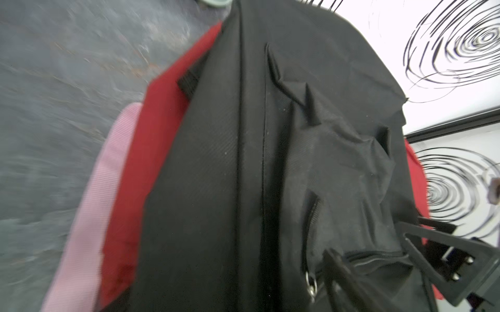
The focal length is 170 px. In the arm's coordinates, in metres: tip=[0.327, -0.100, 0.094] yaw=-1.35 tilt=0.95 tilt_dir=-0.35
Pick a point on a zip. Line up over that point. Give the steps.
Zip: at (375, 257)
Spot straight below the gripper: (192, 237)
Offset right in the image: about 0.146 m
Offset up in the image: about -0.019 m
Image right, in the arm's axes = (cos(yaw), sin(yaw)) = (cos(-1.35), sin(-1.35)) = (0.219, -0.976)
Image up, in the arm's axes = (-sin(yaw), cos(yaw)) = (0.976, 0.219)
Move = offset right * image right + offset up * image up = 0.146 * (0.219, -0.976) + (-0.019) * (0.976, 0.219) = (0.013, -0.147) m
New position = tip + move = (0.327, -0.100) + (0.013, -0.147) = (0.340, -0.247) m
Length of the move = sqrt(0.013^2 + (-0.147)^2) = 0.148 m
Lined up before moving (within 0.02 m)? 0.148 >= 0.02, so no
